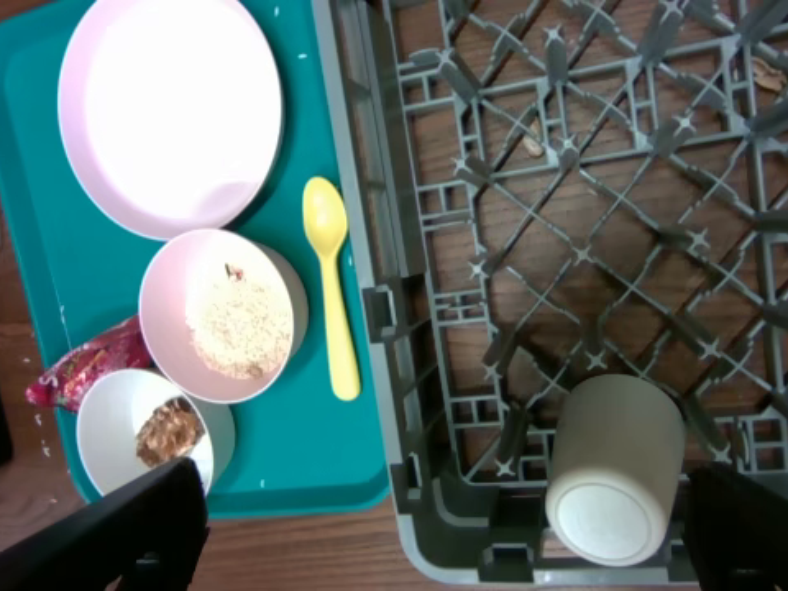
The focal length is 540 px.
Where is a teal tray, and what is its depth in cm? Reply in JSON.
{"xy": [307, 467], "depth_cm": 41.3}
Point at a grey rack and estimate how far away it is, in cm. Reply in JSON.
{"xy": [654, 220], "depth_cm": 32.4}
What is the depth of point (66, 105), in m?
0.400
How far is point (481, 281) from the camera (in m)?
0.347
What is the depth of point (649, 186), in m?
0.323
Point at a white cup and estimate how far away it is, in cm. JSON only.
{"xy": [621, 426], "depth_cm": 27.5}
